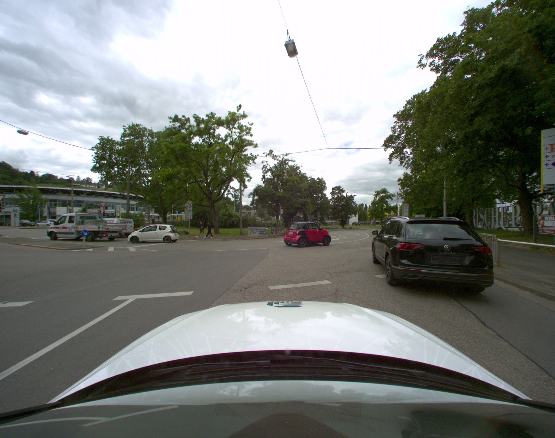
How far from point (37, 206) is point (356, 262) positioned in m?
100

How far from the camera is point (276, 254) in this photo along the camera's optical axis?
394 inches

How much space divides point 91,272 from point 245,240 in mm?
12796

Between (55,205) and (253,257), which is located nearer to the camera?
(253,257)

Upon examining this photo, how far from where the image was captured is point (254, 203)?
3060 centimetres

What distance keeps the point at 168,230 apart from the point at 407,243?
54.7 feet

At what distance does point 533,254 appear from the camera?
892 centimetres

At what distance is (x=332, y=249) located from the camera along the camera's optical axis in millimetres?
11596

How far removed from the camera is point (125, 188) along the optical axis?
115ft

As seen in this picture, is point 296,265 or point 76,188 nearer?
point 296,265

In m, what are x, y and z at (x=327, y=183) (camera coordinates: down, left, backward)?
(-8.25, -11.95, -50.36)

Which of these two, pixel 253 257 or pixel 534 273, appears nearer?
pixel 534 273

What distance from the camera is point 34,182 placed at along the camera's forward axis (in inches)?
2764

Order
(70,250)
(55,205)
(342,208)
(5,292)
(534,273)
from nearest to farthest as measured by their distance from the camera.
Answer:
(5,292) → (534,273) → (70,250) → (342,208) → (55,205)

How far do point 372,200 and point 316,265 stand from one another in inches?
2830

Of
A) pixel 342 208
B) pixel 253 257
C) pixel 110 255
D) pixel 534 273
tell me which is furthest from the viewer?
pixel 342 208

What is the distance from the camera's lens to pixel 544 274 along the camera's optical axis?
5.66m

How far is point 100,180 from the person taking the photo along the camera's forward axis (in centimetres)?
3573

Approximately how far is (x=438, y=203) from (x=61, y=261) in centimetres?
4026

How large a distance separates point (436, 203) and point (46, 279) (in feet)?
130

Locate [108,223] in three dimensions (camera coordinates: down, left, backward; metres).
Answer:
(0.37, 13.57, -17.61)

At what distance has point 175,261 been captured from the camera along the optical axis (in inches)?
338

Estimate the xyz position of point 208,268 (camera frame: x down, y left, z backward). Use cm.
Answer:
(161, 226, -713)
